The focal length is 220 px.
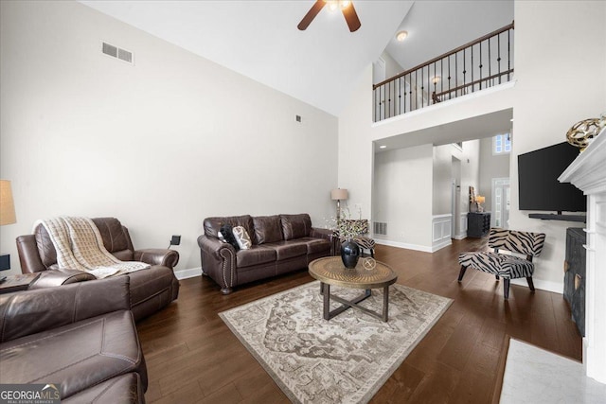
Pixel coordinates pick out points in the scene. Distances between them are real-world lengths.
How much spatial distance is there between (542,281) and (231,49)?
226 inches

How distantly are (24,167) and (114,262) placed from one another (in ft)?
4.47

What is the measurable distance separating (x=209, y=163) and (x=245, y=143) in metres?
0.78

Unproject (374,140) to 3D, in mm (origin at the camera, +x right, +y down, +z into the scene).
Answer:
(1638, -1411, 4992)

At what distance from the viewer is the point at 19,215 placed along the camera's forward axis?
7.54ft

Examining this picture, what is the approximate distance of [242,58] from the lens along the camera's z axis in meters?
3.73

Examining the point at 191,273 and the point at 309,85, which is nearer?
the point at 191,273

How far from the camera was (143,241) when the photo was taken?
3.01 meters

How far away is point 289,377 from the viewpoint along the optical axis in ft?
4.77

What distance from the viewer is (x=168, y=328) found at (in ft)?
6.59

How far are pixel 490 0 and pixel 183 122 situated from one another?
21.0 feet

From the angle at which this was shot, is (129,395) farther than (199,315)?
No

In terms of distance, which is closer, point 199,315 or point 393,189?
point 199,315

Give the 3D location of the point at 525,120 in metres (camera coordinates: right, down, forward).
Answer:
(3.15, -1.16, 3.09)

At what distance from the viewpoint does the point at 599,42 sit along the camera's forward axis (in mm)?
2619

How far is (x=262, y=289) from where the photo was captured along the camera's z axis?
294 cm

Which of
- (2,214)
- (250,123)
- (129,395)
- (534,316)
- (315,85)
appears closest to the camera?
(129,395)

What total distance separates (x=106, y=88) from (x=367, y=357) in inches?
162

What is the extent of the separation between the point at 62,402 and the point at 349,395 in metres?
1.34

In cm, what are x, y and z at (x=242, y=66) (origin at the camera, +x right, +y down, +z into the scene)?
(-106, -238, 383)

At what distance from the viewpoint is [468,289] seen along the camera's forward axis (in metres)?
2.93

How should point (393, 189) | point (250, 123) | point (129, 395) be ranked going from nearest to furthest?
point (129, 395) → point (250, 123) → point (393, 189)

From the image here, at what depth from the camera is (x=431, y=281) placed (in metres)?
3.19
